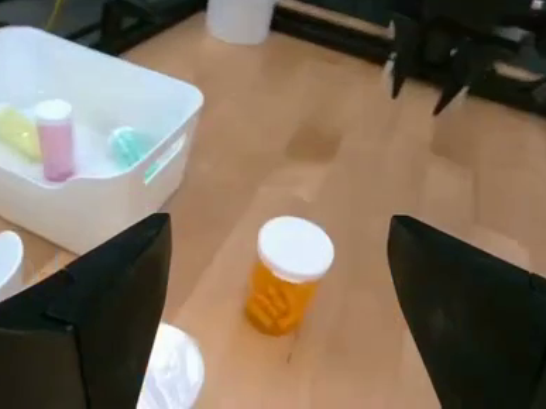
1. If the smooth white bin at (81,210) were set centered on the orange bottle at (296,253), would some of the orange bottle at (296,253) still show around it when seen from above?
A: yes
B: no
B
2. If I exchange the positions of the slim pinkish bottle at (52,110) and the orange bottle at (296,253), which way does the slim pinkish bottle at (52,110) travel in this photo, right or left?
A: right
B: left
A
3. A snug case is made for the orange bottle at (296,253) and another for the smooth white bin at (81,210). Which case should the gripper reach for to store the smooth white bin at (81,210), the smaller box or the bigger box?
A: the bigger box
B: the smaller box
A
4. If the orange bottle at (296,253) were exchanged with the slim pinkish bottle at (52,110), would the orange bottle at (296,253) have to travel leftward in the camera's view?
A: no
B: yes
B
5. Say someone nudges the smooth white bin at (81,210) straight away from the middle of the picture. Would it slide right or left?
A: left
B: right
A
